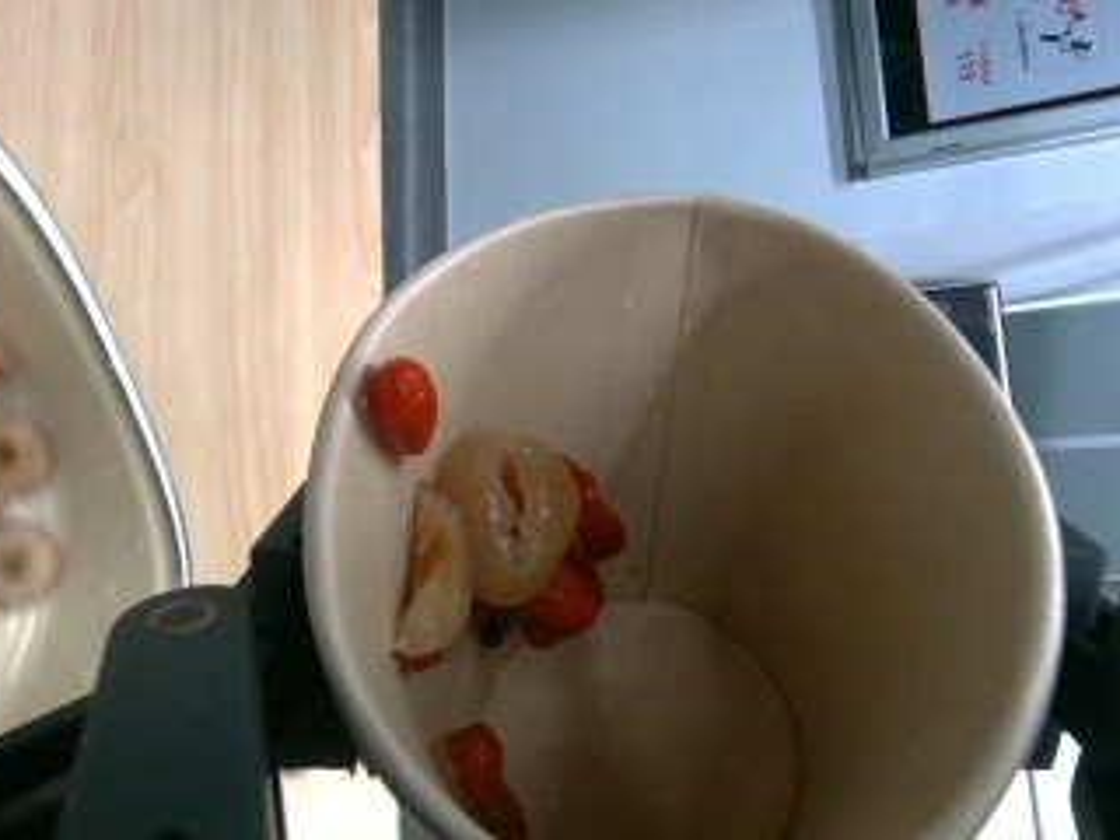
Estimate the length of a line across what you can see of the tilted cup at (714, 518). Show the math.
Actual size ≈ 7.1 cm
Edge pixels: (306, 518), (1055, 518)
Size in pixels = 1055 − 306 = 749 px
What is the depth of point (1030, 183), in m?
1.266
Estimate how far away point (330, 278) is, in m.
0.433
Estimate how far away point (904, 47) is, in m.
1.334
